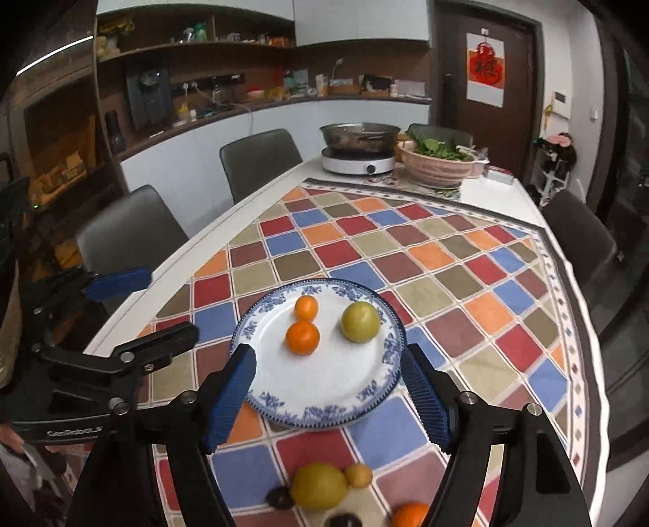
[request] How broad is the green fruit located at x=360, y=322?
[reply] Best guess: 49 millimetres.
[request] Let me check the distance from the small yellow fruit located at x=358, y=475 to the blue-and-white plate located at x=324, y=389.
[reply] About 106 millimetres, straight-line.
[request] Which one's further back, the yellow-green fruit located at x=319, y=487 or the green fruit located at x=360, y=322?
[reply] The green fruit lies farther out.
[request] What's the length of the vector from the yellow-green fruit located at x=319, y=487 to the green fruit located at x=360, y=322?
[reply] That's roughly 184 millimetres.
